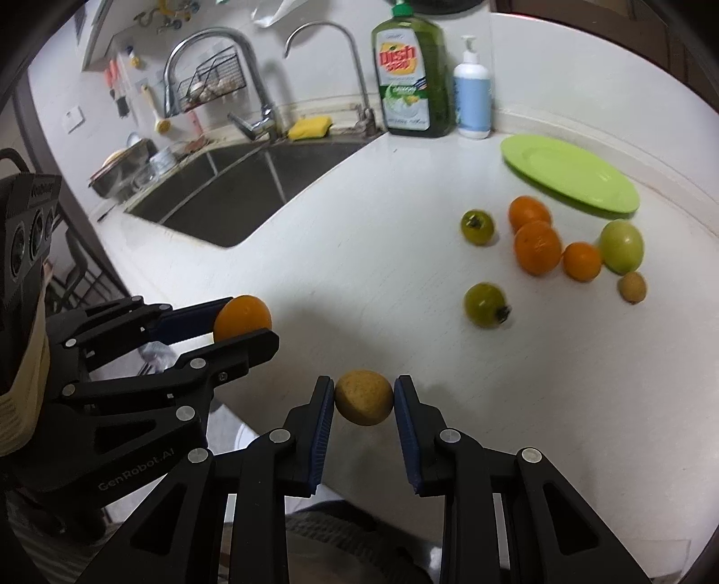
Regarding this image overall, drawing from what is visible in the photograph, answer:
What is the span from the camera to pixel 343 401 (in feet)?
0.369

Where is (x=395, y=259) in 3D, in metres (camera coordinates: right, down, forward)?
(0.026, -0.040, 0.224)

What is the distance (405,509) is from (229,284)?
0.236m

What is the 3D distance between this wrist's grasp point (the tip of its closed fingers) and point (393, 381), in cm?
3.8

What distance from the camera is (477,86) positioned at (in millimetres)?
295

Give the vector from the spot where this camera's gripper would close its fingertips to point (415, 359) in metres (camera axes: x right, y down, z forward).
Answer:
(0.031, -0.005, 0.039)

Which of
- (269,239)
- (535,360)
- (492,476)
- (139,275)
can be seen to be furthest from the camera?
(139,275)

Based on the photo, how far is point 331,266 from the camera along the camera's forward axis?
0.762 feet

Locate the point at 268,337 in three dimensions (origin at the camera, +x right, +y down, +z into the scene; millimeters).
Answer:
(-47, 14, 132)

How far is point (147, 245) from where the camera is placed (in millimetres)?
365

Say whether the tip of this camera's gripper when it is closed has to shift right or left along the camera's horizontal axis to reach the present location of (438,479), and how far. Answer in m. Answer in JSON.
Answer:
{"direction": "right", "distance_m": 0.019}

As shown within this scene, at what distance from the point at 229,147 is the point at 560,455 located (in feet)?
3.229

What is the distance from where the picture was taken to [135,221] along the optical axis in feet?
1.571

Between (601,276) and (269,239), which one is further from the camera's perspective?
(269,239)

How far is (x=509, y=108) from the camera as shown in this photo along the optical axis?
0.354 meters

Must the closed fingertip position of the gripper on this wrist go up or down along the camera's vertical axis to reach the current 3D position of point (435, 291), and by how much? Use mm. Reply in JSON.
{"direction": "up", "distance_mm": 49}

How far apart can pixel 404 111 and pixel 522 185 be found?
0.231m

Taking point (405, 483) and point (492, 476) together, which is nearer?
point (492, 476)

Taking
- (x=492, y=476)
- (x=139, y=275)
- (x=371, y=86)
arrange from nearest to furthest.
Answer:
(x=492, y=476) < (x=139, y=275) < (x=371, y=86)

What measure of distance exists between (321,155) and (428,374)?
439 mm

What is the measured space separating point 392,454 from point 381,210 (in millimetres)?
226

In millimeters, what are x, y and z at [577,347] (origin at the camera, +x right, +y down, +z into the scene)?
(147, 27, 148)

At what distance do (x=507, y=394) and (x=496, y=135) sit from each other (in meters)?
0.459

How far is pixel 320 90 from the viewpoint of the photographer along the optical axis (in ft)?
1.686

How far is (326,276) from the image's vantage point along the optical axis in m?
0.226

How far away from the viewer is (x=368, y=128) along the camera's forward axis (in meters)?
0.445

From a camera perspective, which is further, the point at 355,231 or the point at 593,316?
the point at 355,231
